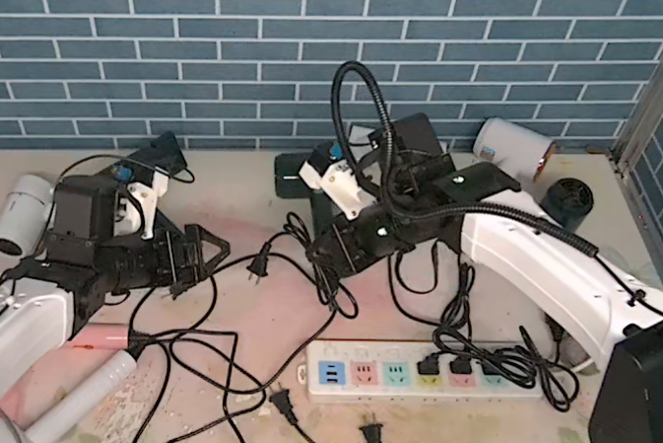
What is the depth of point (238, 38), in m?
1.098
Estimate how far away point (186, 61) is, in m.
1.122
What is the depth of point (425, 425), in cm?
93.3
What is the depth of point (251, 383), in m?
0.966
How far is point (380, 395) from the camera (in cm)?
93.1
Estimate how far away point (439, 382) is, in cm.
93.5
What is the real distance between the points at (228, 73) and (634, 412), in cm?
80.0
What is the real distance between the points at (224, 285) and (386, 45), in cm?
43.5
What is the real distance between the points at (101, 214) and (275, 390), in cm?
36.3
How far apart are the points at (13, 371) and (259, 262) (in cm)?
43.7
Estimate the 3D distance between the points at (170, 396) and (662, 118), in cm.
89.9
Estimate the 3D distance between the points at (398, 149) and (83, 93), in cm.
63.1
